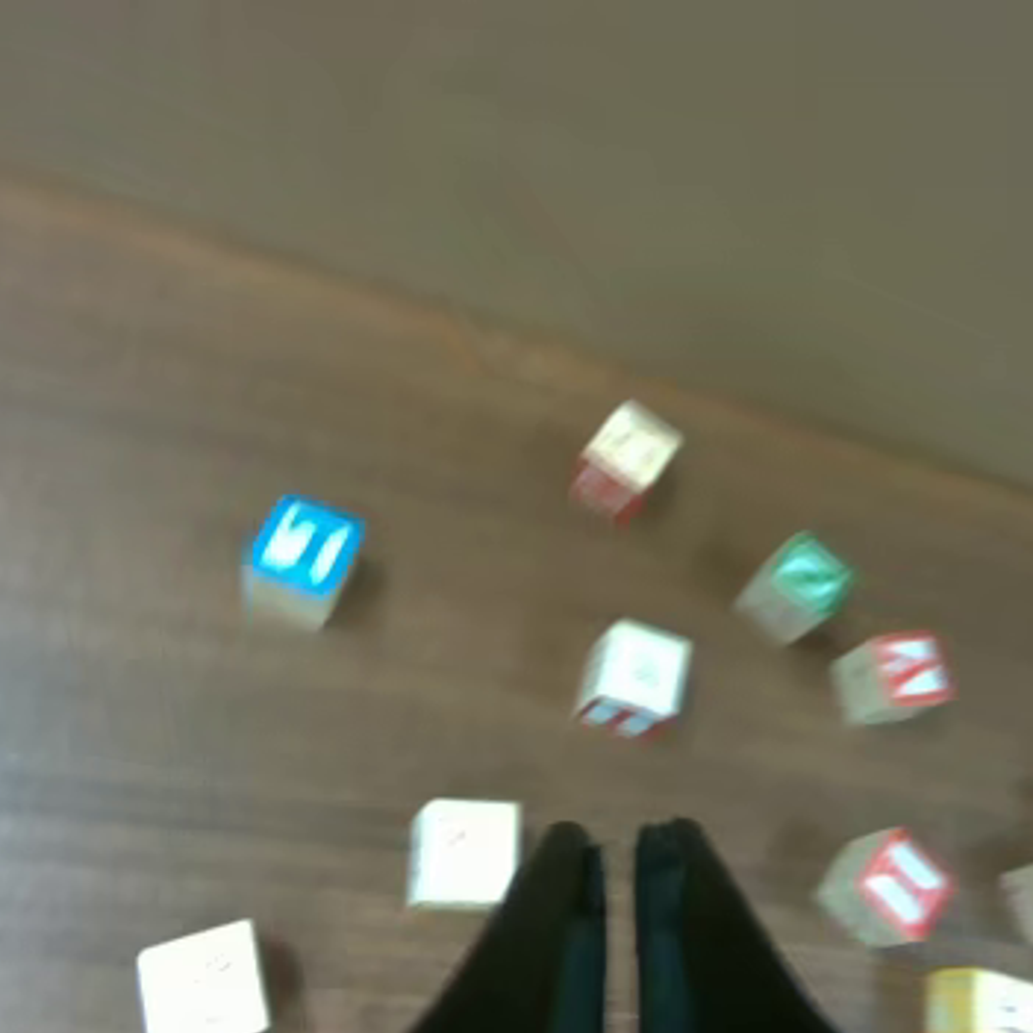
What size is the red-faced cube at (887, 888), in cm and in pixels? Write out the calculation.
Real span ≈ 4.1 cm
Edges: (847, 929), (922, 855)
Span in the image = sqrt((922 - 847)^2 + (929 - 855)^2) = 105 px
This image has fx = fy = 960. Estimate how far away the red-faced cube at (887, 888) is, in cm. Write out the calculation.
Distance = focal length * real span / span in the image = 960 * 4.1 / 105 = 37.5 cm
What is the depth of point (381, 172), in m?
0.378
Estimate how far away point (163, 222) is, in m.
0.410
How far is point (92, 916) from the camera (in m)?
0.290
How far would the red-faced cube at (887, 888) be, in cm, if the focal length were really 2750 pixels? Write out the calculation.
Distance = focal length * real span / span in the image = 2750 * 4.1 / 105 = 107.4 cm
